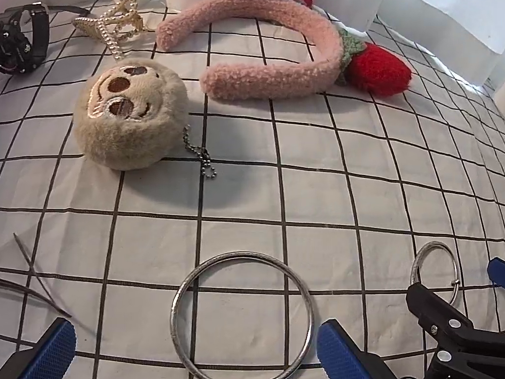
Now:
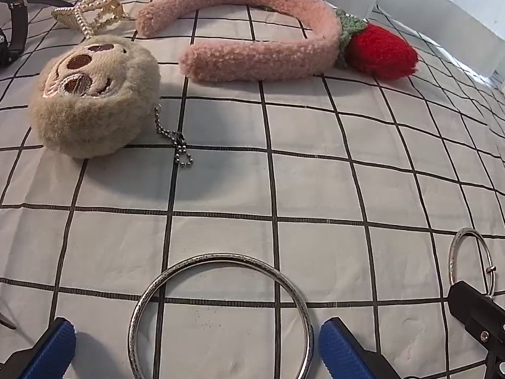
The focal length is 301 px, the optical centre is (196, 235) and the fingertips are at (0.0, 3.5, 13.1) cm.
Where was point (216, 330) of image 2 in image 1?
[239, 312]
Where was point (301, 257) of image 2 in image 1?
[305, 254]
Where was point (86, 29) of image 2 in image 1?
[112, 44]
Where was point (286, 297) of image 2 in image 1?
[293, 287]
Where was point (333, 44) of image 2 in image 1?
[335, 66]
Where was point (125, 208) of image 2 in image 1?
[161, 214]
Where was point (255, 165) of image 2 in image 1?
[268, 178]
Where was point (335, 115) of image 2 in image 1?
[334, 132]
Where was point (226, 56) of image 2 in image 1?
[242, 79]
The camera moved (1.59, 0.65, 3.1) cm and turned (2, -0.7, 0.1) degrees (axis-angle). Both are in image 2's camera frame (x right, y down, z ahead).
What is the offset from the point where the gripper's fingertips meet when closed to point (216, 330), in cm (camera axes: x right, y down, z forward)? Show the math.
In image 1: (239, 312)
Lens distortion: small
Without the rotation = (239, 312) rotated by (-2, 0.7, -0.1) degrees = (243, 323)
Shift in x = 243 - 216 = 27 px
Pixels from centre = 243 - 196 = 47 px
Depth = (focal length × move right - pixels from centre × move ahead) / shift = (301 × 1.59 - 47 × 3.1) / 27 = (478.59 - 145.7) / 27 = 332.89 / 27 = 12.3 cm
Right of the camera = (x - centre x) × depth / focal length = (216 - 196) × 12.3 / 301 = 0.8 cm
Down from the camera = (y - centre y) × depth / focal length = (330 - 235) × 12.3 / 301 = 3.9 cm
Offset = (right, down, depth) - fingertips = (0.8, 3.9, 12.3) - (0.0, 3.5, 13.1) = (0.8, 0.4, -0.8) cm
Is that point where the fingertips would close? yes
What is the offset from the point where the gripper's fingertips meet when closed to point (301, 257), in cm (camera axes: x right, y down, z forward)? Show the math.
In image 1: (305, 254)
Lens distortion: small
Without the rotation = (305, 254) rotated by (-2, 0.7, -0.1) degrees = (310, 264)
Shift in x = 310 - 301 = 9 px, too small to triangulate
Depth by eye ≈ 12.6 cm
Right of the camera ≈ 4.6 cm
Down from the camera ≈ 0.9 cm
Offset = (right, down, depth) - fingertips = (4.6, 0.9, 12.6) - (0.0, 3.5, 13.1) = (4.6, -2.6, -0.5) cm
Is that point where the fingertips would close? no
